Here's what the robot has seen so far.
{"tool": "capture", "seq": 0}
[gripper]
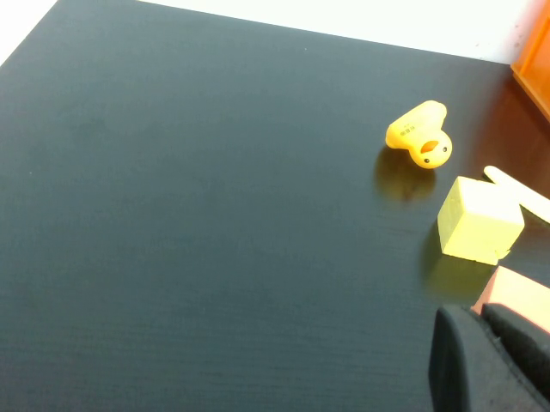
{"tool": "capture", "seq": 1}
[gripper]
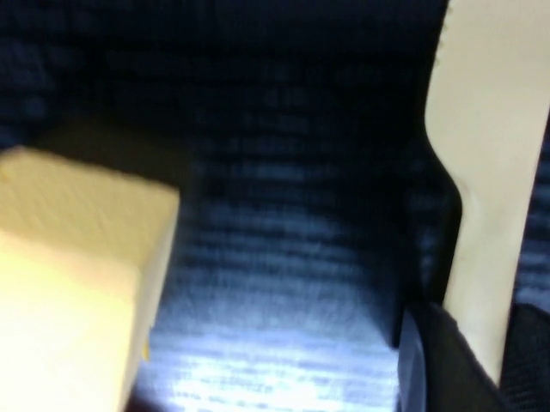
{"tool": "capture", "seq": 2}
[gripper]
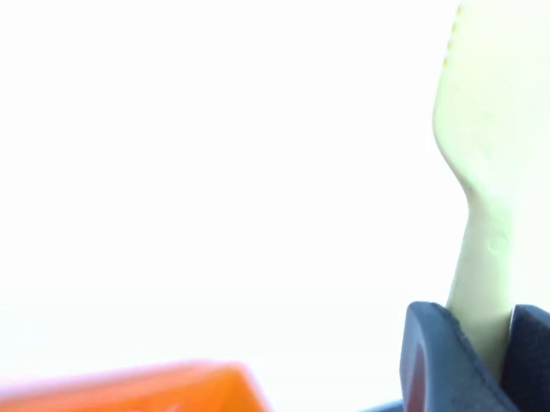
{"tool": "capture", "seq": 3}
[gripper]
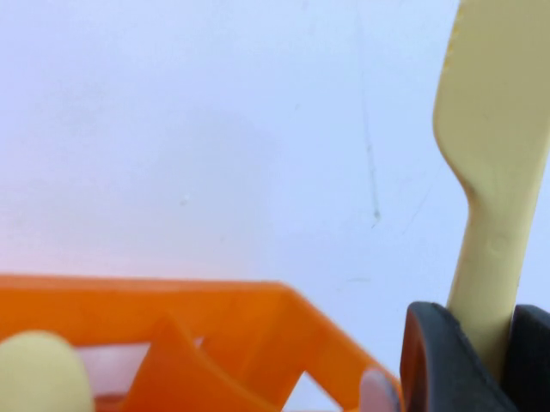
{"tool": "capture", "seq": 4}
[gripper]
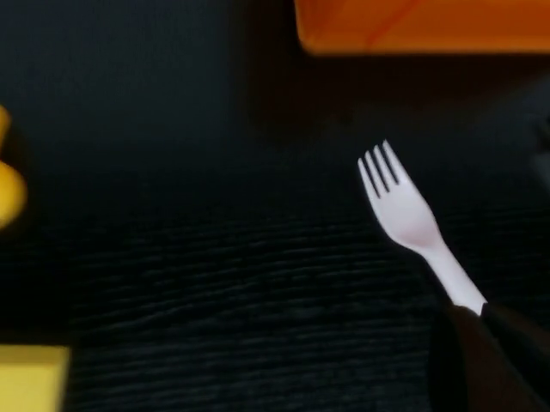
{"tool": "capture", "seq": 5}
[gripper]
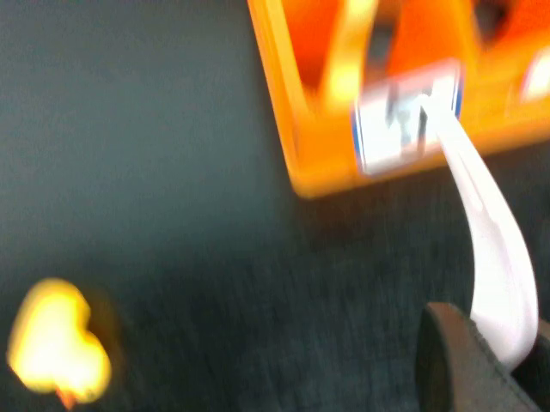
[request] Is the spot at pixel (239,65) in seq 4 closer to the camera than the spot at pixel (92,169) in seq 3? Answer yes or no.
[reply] No.
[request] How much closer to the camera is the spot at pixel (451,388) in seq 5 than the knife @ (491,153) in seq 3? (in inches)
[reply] 1.1 inches.
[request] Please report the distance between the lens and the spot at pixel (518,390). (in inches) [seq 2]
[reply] 4.2 inches.
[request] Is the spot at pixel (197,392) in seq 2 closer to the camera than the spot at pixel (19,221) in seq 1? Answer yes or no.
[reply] No.
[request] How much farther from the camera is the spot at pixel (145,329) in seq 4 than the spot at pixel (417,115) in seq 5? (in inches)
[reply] 1.3 inches.
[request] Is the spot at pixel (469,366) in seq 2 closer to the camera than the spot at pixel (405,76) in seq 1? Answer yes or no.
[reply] Yes.
